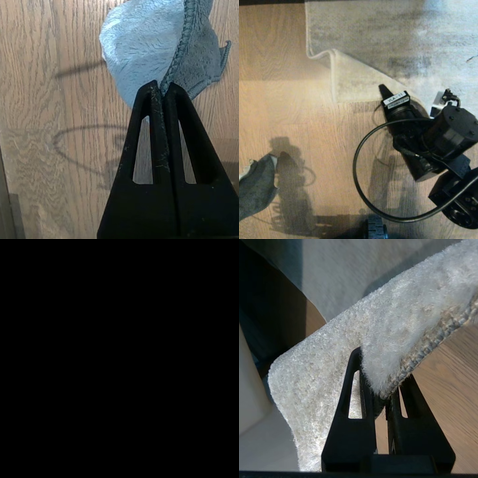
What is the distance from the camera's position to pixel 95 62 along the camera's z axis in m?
0.494

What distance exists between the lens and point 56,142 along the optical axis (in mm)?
576

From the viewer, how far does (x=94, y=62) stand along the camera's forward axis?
1.621 ft

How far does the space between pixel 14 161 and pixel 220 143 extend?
1.301 ft

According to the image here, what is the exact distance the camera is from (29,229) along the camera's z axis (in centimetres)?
69.5

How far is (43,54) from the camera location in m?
0.497

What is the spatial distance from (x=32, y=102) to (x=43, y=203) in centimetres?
23.4

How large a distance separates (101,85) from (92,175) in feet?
0.628

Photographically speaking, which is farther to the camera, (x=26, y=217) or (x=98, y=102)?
(x=26, y=217)

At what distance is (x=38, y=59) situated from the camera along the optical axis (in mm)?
501

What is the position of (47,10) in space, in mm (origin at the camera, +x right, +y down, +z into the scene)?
(-110, -167, 461)

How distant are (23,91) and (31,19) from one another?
0.126 metres

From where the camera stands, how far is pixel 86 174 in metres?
0.602

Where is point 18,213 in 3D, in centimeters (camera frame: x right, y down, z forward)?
(-21.8, 20.4, 67.6)

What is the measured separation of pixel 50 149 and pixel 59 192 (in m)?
0.105

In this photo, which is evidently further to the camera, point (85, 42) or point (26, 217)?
point (26, 217)

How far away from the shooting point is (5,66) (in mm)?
513

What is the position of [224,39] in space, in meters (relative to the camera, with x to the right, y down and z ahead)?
(0.163, -0.125, 0.455)

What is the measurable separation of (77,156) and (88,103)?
0.374 feet

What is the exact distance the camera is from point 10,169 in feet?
2.031

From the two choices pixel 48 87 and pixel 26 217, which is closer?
pixel 48 87
